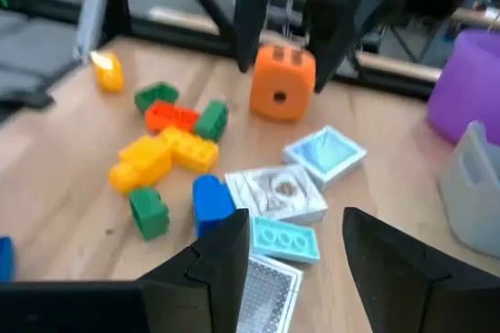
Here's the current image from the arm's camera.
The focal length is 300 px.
After swapping the smaller blue brick seen at column 281, row 240 with the green brick seen at column 148, row 207, is the green brick seen at column 148, row 207 on the right or left side of the smaller blue brick seen at column 281, row 240, as seen by the camera?
Options: right | left
right
Tallying items from right to left across the image, does the smaller blue brick seen at column 281, row 240 get tallied before the green brick seen at column 148, row 207?
Options: no | yes
yes
